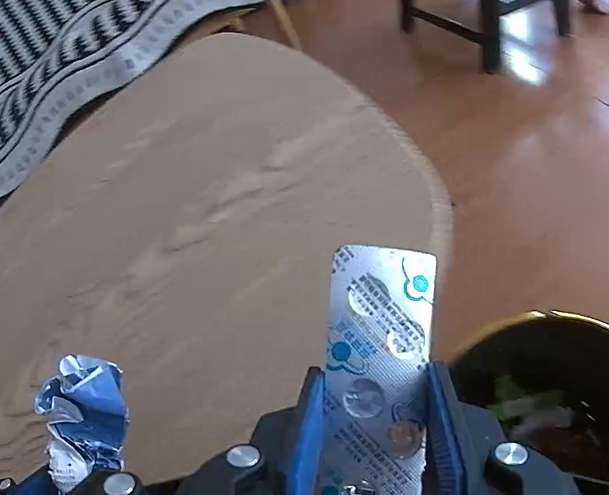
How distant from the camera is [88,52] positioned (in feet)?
2.975

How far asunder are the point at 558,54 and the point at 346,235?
3.464 ft

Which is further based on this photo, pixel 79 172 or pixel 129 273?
pixel 79 172

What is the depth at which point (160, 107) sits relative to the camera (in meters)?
0.422

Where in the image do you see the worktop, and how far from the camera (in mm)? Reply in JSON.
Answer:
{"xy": [187, 213], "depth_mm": 287}

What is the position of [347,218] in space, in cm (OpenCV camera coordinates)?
(2.4, -1.6, 22.6)

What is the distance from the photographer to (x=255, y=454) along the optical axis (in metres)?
0.078

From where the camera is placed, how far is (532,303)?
570mm

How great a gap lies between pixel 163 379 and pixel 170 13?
105.5cm

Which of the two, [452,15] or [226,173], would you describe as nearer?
[226,173]

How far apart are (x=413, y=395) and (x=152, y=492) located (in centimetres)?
7.5

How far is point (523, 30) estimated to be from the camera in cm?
98.2

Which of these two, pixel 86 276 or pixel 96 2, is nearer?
pixel 86 276

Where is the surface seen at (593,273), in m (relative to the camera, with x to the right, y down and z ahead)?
(0.464, 0.036, 0.550)

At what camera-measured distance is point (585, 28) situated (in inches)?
35.73

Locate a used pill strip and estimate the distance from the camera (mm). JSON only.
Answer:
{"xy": [379, 375], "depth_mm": 112}

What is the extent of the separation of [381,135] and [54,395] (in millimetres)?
230

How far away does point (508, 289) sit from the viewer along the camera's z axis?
598 mm

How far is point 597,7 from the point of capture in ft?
2.919
